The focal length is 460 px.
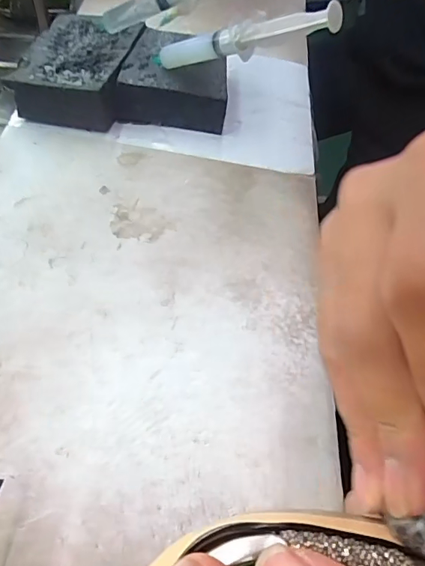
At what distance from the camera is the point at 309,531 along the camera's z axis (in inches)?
5.22

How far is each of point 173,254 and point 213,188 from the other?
0.069 metres

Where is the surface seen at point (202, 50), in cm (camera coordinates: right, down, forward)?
(-0.8, -16.9, 34.1)

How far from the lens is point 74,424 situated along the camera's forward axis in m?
0.225

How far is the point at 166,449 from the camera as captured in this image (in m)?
0.224

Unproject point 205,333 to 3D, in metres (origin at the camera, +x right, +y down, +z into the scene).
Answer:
(-0.004, 0.029, 0.263)

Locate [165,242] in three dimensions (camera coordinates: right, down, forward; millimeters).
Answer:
(-31, -26, 304)

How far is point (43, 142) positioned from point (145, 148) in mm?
80

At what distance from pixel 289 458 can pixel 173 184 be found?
0.669 ft

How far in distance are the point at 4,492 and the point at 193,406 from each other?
97mm

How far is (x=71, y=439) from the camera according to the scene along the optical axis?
0.221m

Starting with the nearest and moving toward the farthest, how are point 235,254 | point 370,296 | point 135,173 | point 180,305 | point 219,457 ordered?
point 370,296
point 219,457
point 180,305
point 235,254
point 135,173

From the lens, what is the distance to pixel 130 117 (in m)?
0.371

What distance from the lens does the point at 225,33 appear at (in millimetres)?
319

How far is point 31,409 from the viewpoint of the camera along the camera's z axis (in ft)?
0.747

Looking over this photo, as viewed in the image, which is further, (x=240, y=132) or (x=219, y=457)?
(x=240, y=132)

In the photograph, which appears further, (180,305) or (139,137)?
(139,137)

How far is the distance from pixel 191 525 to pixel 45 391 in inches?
3.90

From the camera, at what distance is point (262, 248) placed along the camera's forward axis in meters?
0.306

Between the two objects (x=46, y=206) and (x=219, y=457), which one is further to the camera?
(x=46, y=206)

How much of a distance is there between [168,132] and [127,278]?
15.3 centimetres

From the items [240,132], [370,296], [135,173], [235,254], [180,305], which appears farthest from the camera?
[240,132]

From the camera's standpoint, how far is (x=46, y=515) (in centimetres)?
20.1
